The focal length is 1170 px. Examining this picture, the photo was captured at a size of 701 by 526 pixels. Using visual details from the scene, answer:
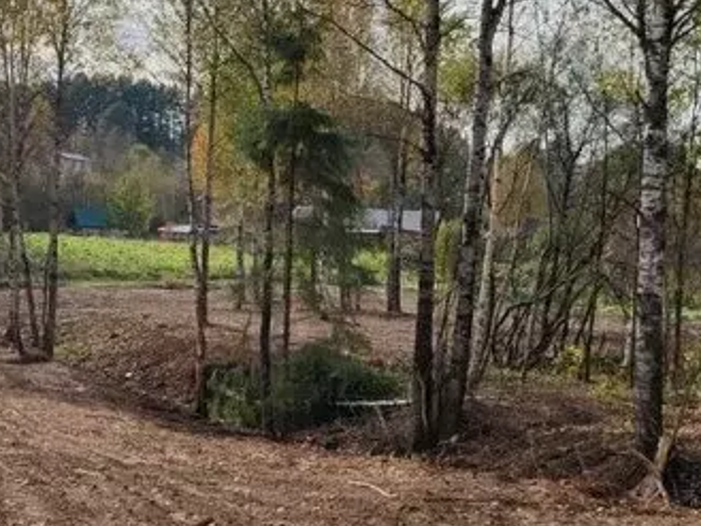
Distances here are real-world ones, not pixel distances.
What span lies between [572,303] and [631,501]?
637 inches

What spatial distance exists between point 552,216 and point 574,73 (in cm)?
321

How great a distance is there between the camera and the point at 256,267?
20459mm

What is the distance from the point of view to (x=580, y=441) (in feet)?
43.4

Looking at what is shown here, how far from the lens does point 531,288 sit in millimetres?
26968

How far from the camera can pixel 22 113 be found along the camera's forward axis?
26.4m

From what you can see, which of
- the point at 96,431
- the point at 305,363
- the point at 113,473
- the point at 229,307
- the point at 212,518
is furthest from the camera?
the point at 229,307

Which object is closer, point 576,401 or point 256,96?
point 576,401

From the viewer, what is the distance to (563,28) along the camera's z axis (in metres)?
24.3

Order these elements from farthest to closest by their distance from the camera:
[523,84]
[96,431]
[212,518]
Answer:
[523,84]
[96,431]
[212,518]

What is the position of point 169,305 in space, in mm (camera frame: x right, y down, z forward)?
(-6571, 1529, 42078)

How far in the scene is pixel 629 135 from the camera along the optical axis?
25.4m

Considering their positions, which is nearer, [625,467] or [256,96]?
[625,467]

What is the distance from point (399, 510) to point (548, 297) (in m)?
15.6

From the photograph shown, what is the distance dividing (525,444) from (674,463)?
8.22 ft

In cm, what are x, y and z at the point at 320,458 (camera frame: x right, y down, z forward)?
(-38, 241, 1444)

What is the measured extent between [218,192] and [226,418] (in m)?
10.8

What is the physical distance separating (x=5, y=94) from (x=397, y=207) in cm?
950

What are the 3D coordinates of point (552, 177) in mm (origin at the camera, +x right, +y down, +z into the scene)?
(4526, -1923, 26442)

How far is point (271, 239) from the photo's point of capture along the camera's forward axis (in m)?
19.3

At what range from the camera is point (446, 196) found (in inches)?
1446

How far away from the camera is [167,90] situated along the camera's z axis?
25802mm
